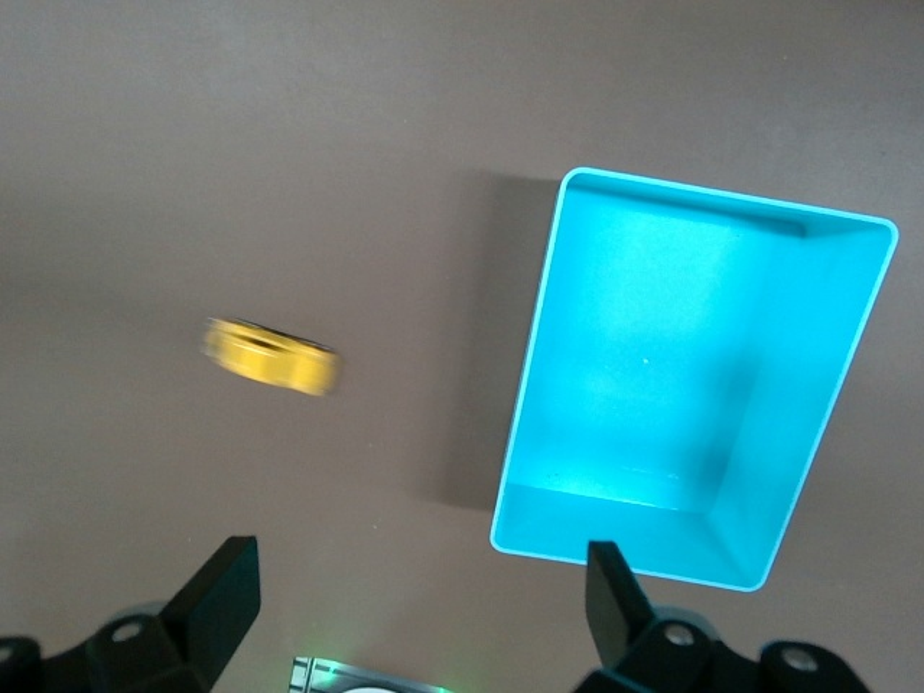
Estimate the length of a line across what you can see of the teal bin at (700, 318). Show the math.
Actual span ≈ 24.8 cm
Edges: (528, 352), (831, 412)
Span in the image = sqrt((831 - 528)^2 + (412 - 352)^2) = 309 px
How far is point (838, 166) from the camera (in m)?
0.472
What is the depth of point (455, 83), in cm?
46.9
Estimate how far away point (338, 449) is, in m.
0.574
